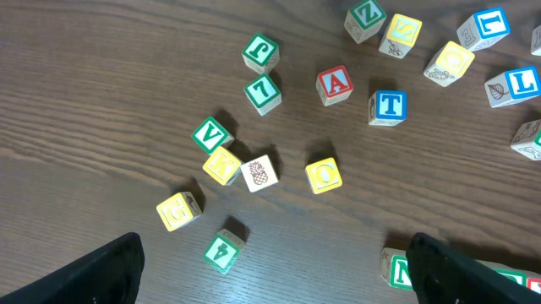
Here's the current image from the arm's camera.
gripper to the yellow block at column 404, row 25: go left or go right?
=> Right.
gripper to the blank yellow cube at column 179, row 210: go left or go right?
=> Left.
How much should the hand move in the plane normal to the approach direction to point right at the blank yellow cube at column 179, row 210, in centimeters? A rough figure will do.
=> Left by 9 centimeters, down by 10 centimeters.
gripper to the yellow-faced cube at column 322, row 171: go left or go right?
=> Right.
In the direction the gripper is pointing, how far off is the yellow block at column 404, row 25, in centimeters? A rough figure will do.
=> Approximately 25 centimeters.
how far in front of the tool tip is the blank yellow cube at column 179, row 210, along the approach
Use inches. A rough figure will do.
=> Approximately 6 inches.
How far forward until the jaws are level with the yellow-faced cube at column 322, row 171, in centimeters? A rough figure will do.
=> Approximately 17 centimeters.
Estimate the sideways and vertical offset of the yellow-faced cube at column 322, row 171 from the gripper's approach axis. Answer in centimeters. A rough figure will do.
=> Right by 5 centimeters, down by 7 centimeters.
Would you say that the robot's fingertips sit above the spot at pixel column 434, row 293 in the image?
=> Yes.
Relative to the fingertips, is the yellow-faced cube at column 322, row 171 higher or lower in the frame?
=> Higher.
